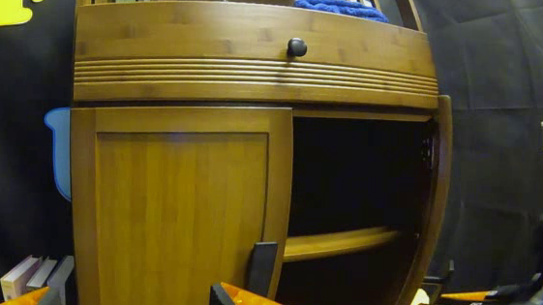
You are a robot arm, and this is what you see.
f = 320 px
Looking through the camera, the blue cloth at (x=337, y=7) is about 0.518 m away.
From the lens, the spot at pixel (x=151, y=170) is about 0.351 m away.
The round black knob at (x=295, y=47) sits 0.385 m from the camera.
